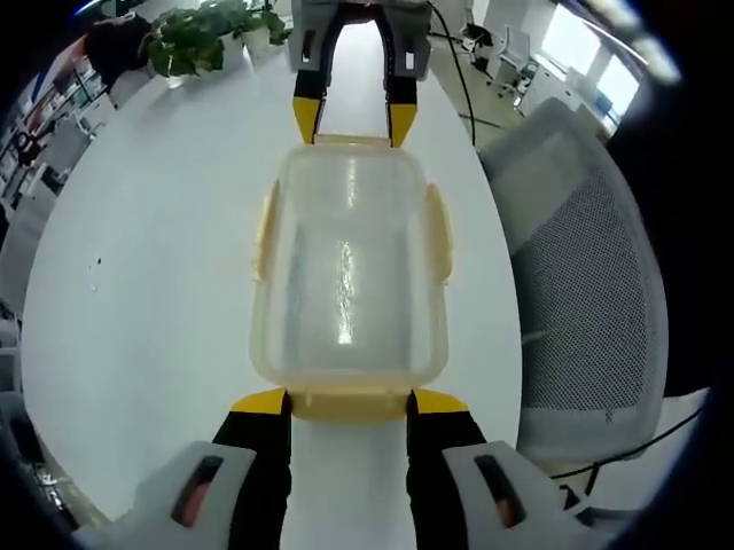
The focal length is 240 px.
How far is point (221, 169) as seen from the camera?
0.900 ft

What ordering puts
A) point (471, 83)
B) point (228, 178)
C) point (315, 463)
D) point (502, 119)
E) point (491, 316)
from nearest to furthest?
point (315, 463) → point (491, 316) → point (228, 178) → point (502, 119) → point (471, 83)

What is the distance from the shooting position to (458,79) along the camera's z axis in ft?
6.776

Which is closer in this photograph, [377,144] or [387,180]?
[377,144]

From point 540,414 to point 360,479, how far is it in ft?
0.694

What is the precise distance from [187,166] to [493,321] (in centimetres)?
46.5

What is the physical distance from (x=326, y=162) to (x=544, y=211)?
0.276 m

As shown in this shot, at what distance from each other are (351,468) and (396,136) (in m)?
0.285

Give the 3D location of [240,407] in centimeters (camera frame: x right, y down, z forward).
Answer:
(-4.7, 5.2, 7.8)

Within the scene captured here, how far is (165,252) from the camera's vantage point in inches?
8.98

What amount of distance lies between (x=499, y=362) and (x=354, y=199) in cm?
21.5

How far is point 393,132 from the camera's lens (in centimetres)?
16.4

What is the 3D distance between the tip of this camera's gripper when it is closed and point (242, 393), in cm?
13.5

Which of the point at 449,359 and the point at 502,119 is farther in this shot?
the point at 502,119

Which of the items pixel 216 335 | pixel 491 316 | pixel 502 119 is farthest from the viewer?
pixel 502 119

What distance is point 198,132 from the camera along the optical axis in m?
0.308

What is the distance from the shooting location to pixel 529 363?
0.766 feet

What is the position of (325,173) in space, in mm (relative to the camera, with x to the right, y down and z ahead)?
(-30, -88, 192)

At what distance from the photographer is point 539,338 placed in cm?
23.0

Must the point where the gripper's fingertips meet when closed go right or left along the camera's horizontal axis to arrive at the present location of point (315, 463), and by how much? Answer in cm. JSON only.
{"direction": "left", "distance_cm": 3.7}

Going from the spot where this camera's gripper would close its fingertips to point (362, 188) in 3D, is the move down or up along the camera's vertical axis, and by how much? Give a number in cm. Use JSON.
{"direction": "up", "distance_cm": 12.8}

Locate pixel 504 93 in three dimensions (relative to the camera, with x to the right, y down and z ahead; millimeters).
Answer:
(1939, -2473, 2113)

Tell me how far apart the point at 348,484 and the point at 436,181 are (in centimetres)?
35.4

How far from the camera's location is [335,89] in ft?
1.185

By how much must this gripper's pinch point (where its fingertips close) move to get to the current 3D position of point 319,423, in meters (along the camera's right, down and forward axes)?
(-0.033, 0.077, 0.059)

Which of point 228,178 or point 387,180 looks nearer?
point 387,180

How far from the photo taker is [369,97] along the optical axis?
35.5 centimetres
